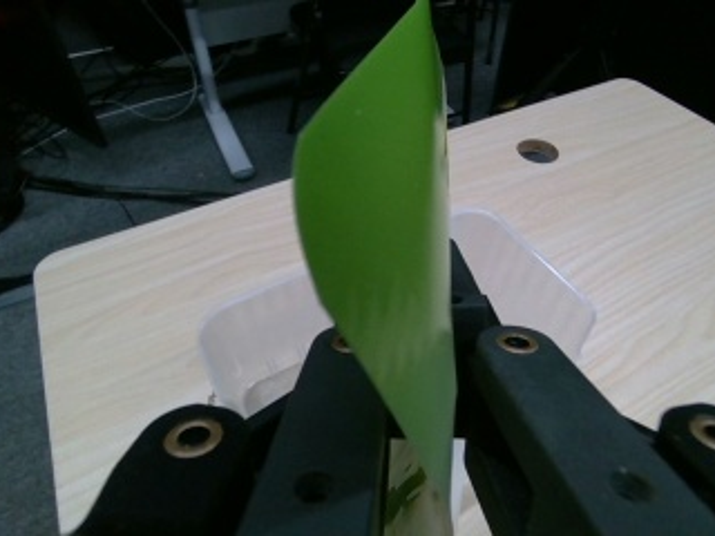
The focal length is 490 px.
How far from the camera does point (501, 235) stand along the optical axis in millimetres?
364

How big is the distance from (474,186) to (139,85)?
1743 millimetres

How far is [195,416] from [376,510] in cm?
2.8

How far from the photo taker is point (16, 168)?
145.3 centimetres

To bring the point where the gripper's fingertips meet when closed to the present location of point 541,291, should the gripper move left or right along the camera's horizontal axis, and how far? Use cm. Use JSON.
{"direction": "right", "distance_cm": 12.0}

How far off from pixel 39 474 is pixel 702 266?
3.714ft

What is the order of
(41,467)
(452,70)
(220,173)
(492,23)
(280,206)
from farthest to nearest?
(492,23) → (452,70) → (220,173) → (41,467) → (280,206)

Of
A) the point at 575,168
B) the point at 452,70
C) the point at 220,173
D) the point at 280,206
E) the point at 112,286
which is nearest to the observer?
the point at 112,286

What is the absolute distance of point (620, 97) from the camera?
659 millimetres

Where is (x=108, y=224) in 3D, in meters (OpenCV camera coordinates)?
(-0.703, -0.123, 1.380)

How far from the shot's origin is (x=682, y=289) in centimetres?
43.7

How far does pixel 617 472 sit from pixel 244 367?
1.096ft

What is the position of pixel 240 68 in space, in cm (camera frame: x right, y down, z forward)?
(-47.1, -80.5, 195.0)

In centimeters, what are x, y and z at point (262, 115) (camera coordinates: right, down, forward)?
(-33.9, -54.8, 173.7)

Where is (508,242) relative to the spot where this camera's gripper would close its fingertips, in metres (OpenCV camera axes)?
(0.099, -0.026, 0.248)

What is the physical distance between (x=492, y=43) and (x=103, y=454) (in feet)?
7.008

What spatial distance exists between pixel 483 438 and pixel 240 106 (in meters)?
1.860

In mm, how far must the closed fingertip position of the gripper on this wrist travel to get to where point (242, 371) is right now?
278

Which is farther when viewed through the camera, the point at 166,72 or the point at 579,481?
the point at 166,72

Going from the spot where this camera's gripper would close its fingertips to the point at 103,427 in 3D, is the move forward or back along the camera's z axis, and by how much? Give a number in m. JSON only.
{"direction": "forward", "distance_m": 0.244}

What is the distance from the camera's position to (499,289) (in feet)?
1.279

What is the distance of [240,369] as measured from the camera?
1.178 ft

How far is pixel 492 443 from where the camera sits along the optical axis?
0.243 ft

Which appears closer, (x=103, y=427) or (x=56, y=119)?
(x=103, y=427)

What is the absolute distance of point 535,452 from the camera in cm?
5.7

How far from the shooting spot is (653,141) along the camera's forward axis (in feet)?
1.930

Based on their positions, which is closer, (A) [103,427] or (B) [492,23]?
(A) [103,427]
